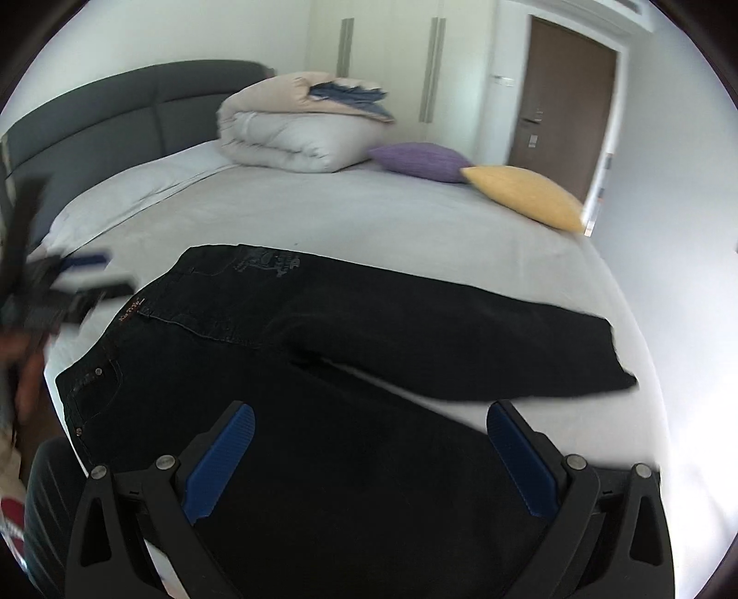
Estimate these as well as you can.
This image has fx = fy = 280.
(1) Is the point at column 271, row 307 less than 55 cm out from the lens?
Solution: yep
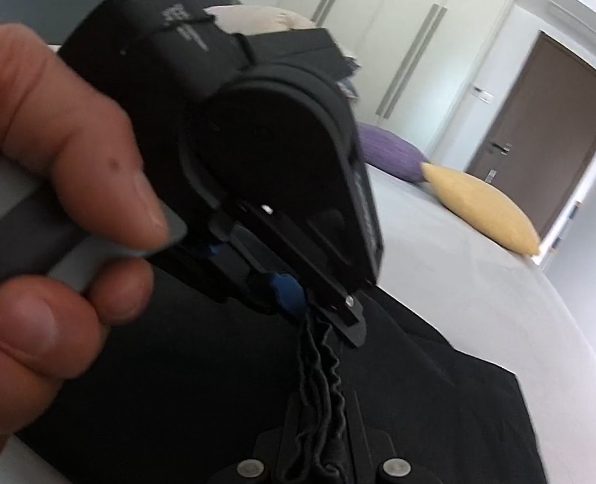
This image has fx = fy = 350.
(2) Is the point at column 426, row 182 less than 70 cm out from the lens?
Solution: nope
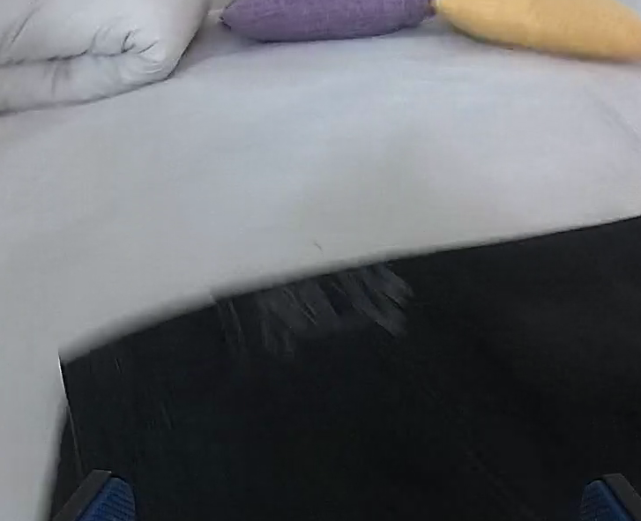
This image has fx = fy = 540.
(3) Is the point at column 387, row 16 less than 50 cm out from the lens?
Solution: nope
